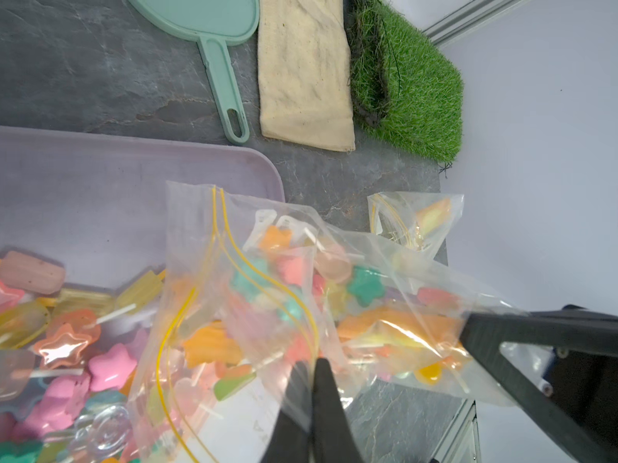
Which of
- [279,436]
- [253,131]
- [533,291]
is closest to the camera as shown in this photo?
[279,436]

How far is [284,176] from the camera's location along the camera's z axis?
26.0 centimetres

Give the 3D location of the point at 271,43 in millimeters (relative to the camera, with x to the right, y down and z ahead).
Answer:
(-37, -172, 250)

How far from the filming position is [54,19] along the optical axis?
0.15 m

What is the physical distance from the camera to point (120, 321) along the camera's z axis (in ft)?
0.51

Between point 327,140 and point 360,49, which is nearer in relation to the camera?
point 327,140

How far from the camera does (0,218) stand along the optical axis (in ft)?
0.42

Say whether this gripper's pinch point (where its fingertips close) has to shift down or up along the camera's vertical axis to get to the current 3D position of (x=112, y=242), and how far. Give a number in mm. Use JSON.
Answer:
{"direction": "up", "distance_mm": 43}

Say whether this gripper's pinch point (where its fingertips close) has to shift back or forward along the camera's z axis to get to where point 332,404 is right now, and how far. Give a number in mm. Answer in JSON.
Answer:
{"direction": "back", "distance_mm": 23}

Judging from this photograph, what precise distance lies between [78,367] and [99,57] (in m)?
0.17

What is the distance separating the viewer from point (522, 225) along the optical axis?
49.3cm

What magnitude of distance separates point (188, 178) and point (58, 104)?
0.258 feet

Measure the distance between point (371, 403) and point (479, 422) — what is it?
0.44m

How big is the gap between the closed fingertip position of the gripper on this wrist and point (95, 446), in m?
0.13

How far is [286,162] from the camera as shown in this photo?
262mm

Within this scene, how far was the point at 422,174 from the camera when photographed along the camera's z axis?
47.6 centimetres

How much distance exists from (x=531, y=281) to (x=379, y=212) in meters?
0.36

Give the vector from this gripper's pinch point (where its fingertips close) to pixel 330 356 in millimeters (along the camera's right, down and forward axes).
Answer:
(11, 2, 18)

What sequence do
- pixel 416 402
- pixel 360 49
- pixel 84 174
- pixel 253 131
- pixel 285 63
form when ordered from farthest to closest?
pixel 416 402 > pixel 360 49 > pixel 285 63 > pixel 253 131 > pixel 84 174

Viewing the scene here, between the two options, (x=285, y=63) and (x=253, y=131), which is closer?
(x=253, y=131)

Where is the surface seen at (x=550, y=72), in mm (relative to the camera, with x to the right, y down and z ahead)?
(411, -254, 448)

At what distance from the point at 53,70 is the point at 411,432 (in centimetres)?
54.3

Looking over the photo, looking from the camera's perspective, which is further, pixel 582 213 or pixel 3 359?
pixel 582 213

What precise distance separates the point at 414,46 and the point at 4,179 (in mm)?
447

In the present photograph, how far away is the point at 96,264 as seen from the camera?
5.98 inches

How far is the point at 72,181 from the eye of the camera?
14.6 centimetres

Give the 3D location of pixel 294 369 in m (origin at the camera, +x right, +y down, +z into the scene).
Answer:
(-0.005, 0.043, 0.087)
